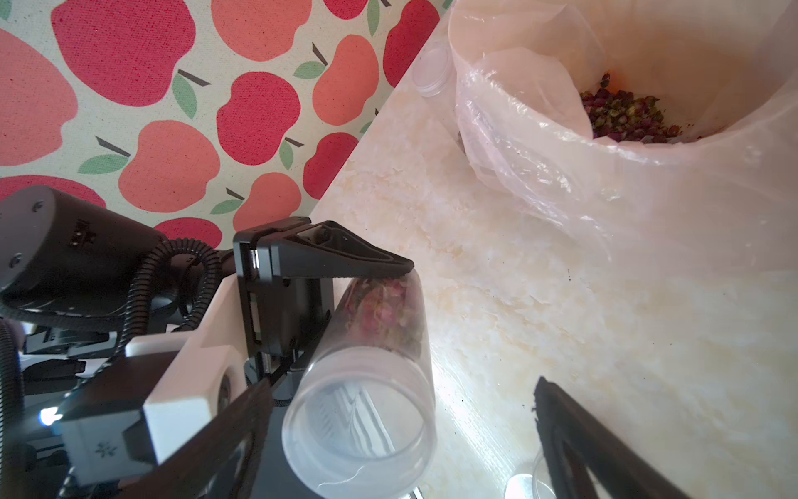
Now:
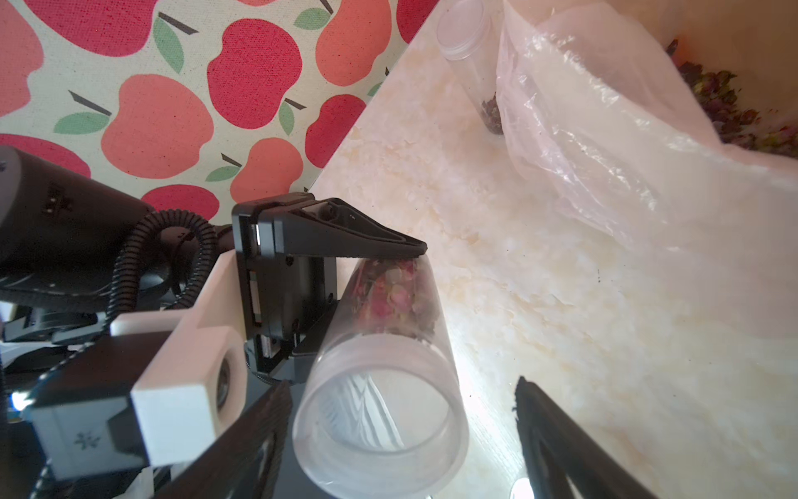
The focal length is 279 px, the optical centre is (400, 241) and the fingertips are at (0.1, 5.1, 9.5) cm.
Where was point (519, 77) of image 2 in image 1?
[466, 102]
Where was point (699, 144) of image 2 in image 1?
[578, 135]
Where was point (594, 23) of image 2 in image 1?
[509, 61]
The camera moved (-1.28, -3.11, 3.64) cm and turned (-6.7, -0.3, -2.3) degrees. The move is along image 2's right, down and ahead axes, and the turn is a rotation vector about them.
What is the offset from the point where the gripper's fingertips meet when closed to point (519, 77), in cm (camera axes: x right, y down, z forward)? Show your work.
In image 1: (466, 102)
Lens distortion: small
With the camera's turn undone = (466, 102) rotated by (6.7, 0.3, 2.3) degrees = (479, 61)
Shift in x = 479 − 519 = -40 px
Pixels from centre = 479 − 400 = 79 px
Depth = (focal length × move right − pixels from centre × move ahead) ÷ shift = (279 × (-1.28) − 79 × 3.64) ÷ (-40) = (-357.12 − 287.56) ÷ (-40) = -644.68 ÷ (-40) = 16.1 cm
Right of the camera ≈ 6.8 cm
Down from the camera ≈ -8.8 cm
Offset = (right, down, depth) − fingertips = (6.8, -8.8, 16.1) − (0.1, 5.1, 9.5) = (6.7, -13.9, 6.6) cm
Between the fingers? no
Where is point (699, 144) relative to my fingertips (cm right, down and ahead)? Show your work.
In image 1: (578, 135)
Lens distortion: small
With the camera's turn undone = (578, 135) rotated by (6.7, 0.3, 2.3) degrees = (594, 103)
Shift in x = 594 − 699 = -105 px
Pixels from centre = 594 − 400 = 194 px
Depth = (focal length × move right − pixels from centre × move ahead) ÷ shift = (279 × (-1.28) − 194 × 3.64) ÷ (-105) = (-357.12 − 706.16) ÷ (-105) = -1063.28 ÷ (-105) = 10.1 cm
Right of the camera ≈ 10.8 cm
Down from the camera ≈ -3.2 cm
Offset = (right, down, depth) − fingertips = (10.8, -3.2, 10.1) − (0.1, 5.1, 9.5) = (10.7, -8.3, 0.6) cm
Between the fingers? no
